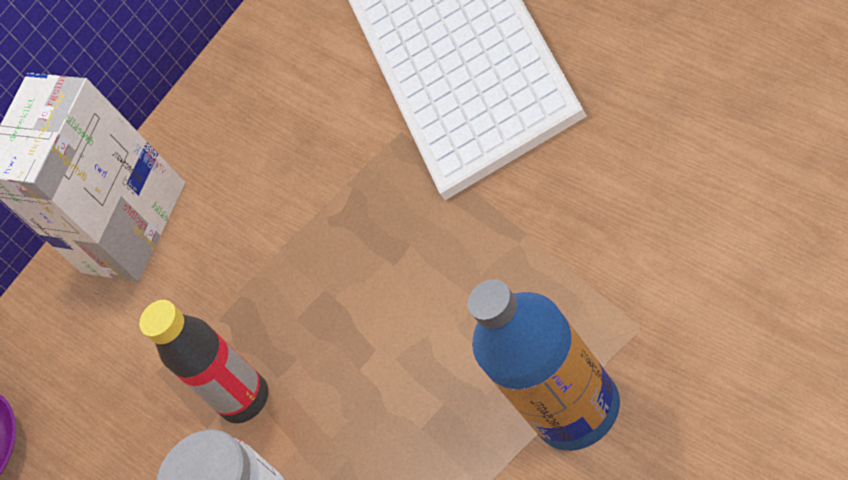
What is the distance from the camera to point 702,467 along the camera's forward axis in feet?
4.517

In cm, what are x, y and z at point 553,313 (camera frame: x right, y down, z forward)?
(8.7, 4.9, 134.7)

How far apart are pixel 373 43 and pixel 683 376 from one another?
1.457ft

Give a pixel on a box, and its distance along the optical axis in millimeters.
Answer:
(84,177), 1618 millimeters

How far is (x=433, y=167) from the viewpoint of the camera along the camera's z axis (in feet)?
5.247

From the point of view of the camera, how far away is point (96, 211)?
163.5 centimetres

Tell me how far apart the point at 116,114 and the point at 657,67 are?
0.440m

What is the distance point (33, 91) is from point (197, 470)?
1.302 feet

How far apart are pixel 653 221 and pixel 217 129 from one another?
17.12 inches

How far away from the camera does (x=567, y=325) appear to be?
135.7 cm

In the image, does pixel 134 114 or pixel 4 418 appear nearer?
pixel 4 418

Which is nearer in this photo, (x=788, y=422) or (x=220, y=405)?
(x=788, y=422)

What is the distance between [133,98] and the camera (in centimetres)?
203.9

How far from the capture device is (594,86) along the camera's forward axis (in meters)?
1.591

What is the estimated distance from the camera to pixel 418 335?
1.537 m

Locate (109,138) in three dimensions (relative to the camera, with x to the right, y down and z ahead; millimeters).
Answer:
(-256, -83, 1638)

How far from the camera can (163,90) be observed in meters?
2.063

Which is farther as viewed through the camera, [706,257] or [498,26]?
[498,26]
